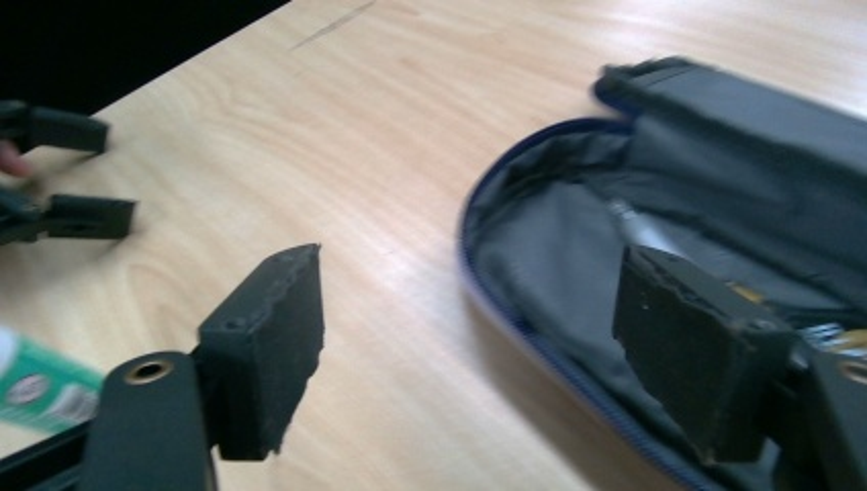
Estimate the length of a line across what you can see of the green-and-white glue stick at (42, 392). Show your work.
Actual size ~ 2.5 cm
Opposite edges: (33, 426), (53, 353)
Size in pixels = sqrt((53 - 33)**2 + (426 - 353)**2) = 76 px
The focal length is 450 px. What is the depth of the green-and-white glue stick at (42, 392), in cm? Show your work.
Distance = focal length * actual size / size in pixels = 450 * 2.5 / 76 = 14.8 cm
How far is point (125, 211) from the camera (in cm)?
25.2
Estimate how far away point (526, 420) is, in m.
0.174
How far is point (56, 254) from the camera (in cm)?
26.4
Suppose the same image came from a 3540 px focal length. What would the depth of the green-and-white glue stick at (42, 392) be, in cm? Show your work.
Distance = focal length * actual size / size in pixels = 3540 * 2.5 / 76 = 116.4 cm
